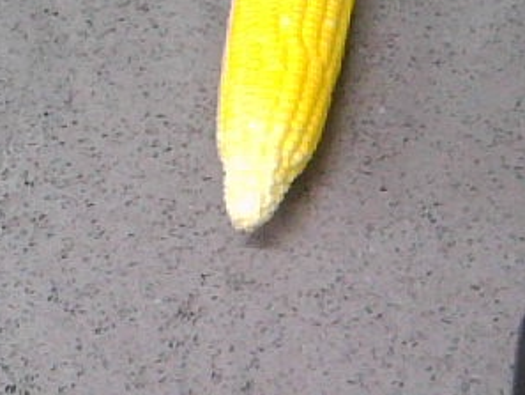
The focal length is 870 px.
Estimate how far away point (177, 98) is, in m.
0.375
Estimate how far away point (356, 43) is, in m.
0.392
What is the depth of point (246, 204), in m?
0.308
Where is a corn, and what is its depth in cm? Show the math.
Pixel: (287, 30)
Edge pixels: (226, 39), (339, 62)
Apparent size = √((339 - 226)² + (62 - 39)²) = 115 px
Real size ≈ 4.6 cm
Depth = focal length · real size / apparent size = 870 · 4.6 / 115 = 34.8 cm
